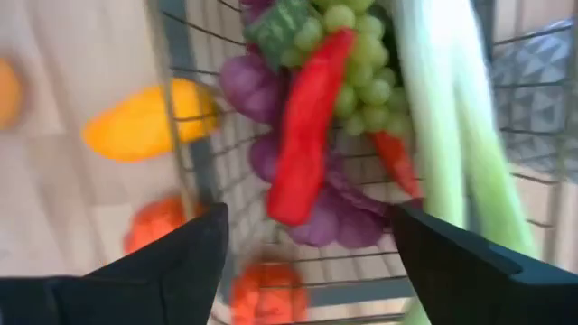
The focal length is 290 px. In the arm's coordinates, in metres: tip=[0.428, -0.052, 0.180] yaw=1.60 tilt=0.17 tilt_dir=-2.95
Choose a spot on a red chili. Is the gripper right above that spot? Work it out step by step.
Red chili: at (305, 122)
Where the gripper would land: (306, 173)
Offset right in the image ≈ -0.001 m
Offset up in the image ≈ 0.031 m
Image right, in the arm's axes = (cos(yaw), sin(yaw)) = (cos(1.60), sin(1.60)) = (-0.029, 1.000)
Image up, in the arm's axes = (-sin(yaw), cos(yaw)) = (-1.000, -0.029)
Move = offset right × image right + offset up × image up = -0.001 × (-0.029, 1.000) + 0.031 × (-1.000, -0.029) = (-0.031, -0.002) m
Target = tip + move = (0.428, -0.052) + (-0.031, -0.002) = (0.397, -0.054) m
Length of the move = √((-0.031)² + (-0.002)²) = 0.031 m
Lined up (within 0.02 m)? 0.031 ≥ 0.02, so no
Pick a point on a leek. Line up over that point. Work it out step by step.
Leek: at (433, 117)
Where the gripper would land: (306, 173)
Offset right in the image ≈ 0.078 m
Offset up in the image ≈ 0.035 m
Image right, in the arm's axes = (cos(yaw), sin(yaw)) = (cos(1.60), sin(1.60)) = (-0.029, 1.000)
Image up, in the arm's axes = (-sin(yaw), cos(yaw)) = (-1.000, -0.029)
Move = offset right × image right + offset up × image up = 0.078 × (-0.029, 1.000) + 0.035 × (-1.000, -0.029) = (-0.037, 0.077) m
Target = tip + move = (0.428, -0.052) + (-0.037, 0.077) = (0.391, 0.025) m
Length of the move = √((-0.037)² + 0.077²) = 0.085 m
Lined up before moving (within 0.02 m)? 0.085 ≥ 0.02, so no
